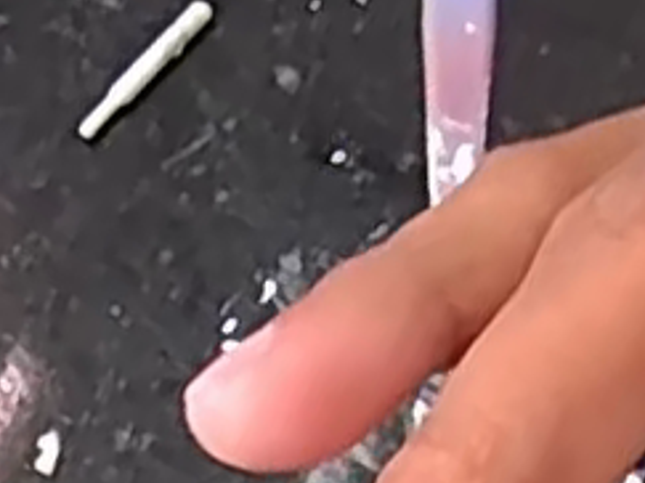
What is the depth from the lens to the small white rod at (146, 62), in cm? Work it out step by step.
Opposite edges: (78, 138), (212, 4)
Physical size across the line of sight: about 2.5 cm
Size in the image = sqrt((212 - 78)^2 + (138 - 4)^2) = 190 px
Focal length: about 1600 px
Depth = focal length * physical size / size in the image = 1600 * 2.5 / 190 = 21.1 cm
